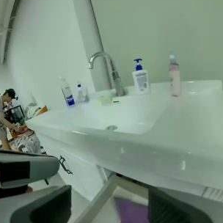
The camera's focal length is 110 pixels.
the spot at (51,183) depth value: 104.6 centimeters.
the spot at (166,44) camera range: 62.0 centimeters.
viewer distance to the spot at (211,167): 8.7 centimeters.
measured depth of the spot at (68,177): 64.9 centimeters.
